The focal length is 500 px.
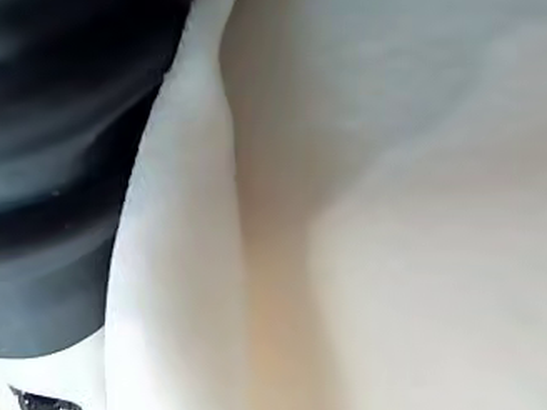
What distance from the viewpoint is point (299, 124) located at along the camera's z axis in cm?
8.8

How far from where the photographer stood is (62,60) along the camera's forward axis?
0.211 ft

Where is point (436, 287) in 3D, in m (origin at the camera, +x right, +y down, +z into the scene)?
(0.026, 0.013, 0.090)

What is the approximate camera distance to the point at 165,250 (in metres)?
0.075

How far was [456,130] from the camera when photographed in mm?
87

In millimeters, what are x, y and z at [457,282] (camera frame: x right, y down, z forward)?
(29, 12, 90)

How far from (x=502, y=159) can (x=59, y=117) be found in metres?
0.068

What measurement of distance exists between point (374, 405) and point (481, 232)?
0.036 m

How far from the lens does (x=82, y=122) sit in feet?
0.225

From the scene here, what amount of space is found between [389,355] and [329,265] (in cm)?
1.8

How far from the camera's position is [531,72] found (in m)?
0.086

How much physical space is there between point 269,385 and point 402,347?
0.079ft

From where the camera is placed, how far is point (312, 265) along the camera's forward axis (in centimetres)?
9.2

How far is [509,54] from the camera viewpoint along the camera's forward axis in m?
0.085

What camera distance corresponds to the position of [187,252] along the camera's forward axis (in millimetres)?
77

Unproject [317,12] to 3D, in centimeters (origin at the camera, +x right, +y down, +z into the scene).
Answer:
(0.8, -3.3, 8.8)

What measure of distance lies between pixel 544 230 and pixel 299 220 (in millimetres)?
37

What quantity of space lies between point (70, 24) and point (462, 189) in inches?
2.58
